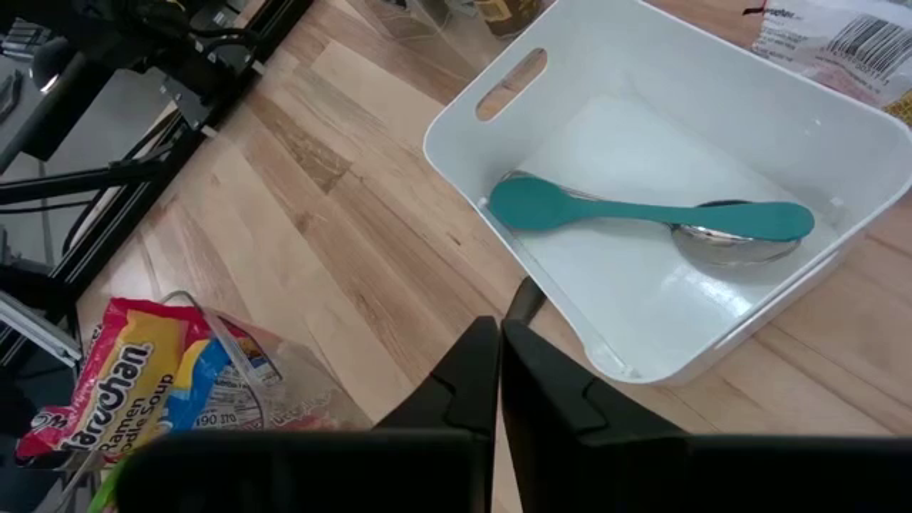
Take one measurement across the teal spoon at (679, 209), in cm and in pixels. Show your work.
True span ≈ 17.7 cm
Edges: (489, 201), (812, 215)
Apparent span = √((812 − 489)² + (215 − 201)²) = 323 px
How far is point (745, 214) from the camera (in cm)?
22.6
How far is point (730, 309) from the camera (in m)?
0.238
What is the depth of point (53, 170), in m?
0.940
